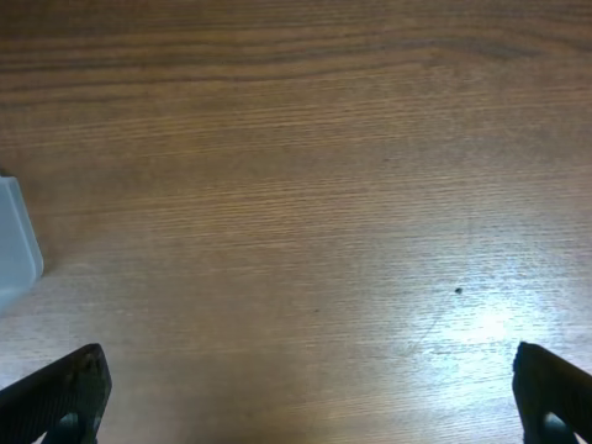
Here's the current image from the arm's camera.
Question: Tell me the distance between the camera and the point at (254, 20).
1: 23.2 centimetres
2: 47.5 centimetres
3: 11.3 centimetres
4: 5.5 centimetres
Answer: 1: 23.2 centimetres

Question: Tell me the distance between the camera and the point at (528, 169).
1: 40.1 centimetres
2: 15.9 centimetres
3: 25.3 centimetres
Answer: 3: 25.3 centimetres

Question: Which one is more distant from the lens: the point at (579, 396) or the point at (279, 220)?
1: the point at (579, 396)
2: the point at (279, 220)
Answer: 2: the point at (279, 220)

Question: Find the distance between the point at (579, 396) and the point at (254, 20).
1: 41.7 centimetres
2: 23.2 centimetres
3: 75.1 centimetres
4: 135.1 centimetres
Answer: 2: 23.2 centimetres

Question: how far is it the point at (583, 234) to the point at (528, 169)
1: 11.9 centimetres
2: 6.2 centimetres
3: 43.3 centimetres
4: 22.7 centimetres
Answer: 2: 6.2 centimetres

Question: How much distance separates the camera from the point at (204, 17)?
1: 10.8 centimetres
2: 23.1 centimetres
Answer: 2: 23.1 centimetres

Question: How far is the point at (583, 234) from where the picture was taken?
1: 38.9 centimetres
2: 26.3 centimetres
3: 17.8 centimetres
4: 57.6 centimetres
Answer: 2: 26.3 centimetres

